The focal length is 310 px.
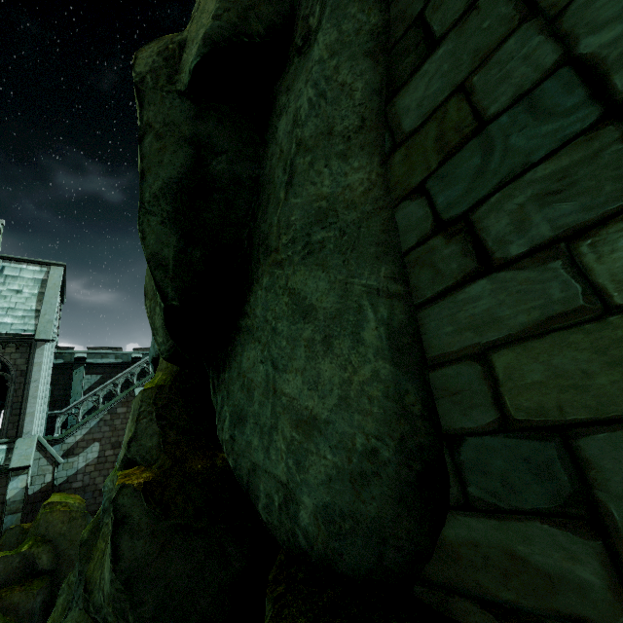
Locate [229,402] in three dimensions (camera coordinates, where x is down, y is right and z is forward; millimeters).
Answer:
(1026, -927, 3510)

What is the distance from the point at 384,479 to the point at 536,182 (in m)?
2.08

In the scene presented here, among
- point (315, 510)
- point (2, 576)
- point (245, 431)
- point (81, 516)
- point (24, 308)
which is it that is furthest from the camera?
point (24, 308)

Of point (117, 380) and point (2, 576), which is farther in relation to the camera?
point (117, 380)

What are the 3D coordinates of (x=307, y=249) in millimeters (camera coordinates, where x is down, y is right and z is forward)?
(-606, -43, 3055)

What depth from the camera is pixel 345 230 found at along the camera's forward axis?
277 cm

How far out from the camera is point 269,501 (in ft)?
9.50

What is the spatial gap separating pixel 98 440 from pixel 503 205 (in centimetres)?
2235

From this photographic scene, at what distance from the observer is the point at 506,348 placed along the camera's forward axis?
178 centimetres

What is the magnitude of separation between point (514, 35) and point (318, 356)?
8.26 feet

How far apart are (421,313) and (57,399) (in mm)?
24568

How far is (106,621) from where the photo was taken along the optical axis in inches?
172

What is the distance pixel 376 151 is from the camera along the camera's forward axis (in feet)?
8.88

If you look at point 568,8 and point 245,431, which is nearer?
point 568,8

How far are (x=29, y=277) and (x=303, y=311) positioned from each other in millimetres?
24704

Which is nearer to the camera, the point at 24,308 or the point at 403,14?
the point at 403,14

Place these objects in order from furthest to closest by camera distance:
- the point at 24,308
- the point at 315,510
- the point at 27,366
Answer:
the point at 24,308 > the point at 27,366 > the point at 315,510

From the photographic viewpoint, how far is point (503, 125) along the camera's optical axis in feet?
6.22

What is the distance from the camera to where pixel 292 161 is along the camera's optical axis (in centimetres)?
320

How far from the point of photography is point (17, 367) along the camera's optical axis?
16.6 meters

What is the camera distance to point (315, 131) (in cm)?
309

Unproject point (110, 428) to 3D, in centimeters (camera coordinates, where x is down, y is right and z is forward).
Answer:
(693, -1187, 1839)

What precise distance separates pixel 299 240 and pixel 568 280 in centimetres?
218
